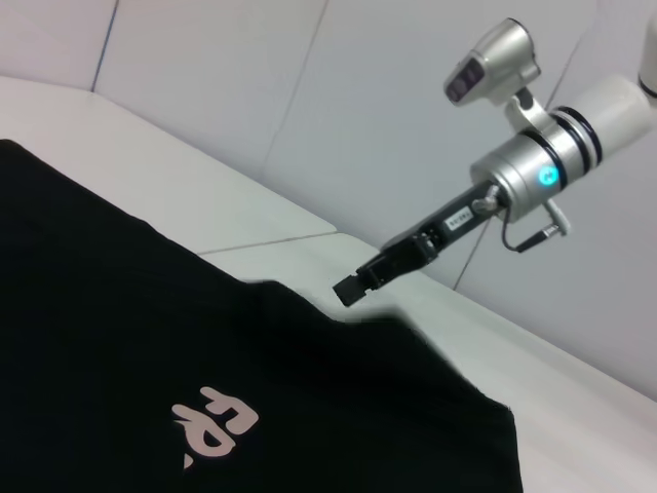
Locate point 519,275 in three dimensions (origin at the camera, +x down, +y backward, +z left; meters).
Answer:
(0.036, -0.892, -0.282)

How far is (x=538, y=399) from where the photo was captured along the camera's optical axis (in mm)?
670

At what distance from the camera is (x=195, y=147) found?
1.093 m

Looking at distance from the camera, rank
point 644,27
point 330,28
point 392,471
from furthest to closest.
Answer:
point 330,28 > point 644,27 > point 392,471

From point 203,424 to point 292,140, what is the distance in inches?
26.77

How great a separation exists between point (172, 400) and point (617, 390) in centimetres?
61.4

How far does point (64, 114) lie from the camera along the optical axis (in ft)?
3.079

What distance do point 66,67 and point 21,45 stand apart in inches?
3.56

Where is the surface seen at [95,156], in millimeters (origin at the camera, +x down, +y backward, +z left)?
(-122, -820, 293)

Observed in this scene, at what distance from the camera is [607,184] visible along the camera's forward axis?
0.828 m

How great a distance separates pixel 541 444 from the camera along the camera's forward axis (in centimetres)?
57.3

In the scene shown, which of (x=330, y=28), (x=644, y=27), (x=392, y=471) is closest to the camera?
(x=392, y=471)

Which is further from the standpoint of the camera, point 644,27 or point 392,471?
point 644,27

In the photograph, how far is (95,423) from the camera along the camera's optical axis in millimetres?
364

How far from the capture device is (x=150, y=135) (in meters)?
1.046

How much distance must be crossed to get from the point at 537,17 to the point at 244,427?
685 millimetres

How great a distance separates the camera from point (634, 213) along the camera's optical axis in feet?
2.688

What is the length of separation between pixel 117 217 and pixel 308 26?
0.485 metres

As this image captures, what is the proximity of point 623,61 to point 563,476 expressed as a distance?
537 mm

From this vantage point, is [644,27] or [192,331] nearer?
[192,331]

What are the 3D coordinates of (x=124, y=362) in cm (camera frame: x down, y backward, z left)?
(7.7, -43.3, 13.5)

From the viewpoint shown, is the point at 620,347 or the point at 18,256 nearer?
the point at 18,256

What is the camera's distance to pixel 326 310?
657 millimetres
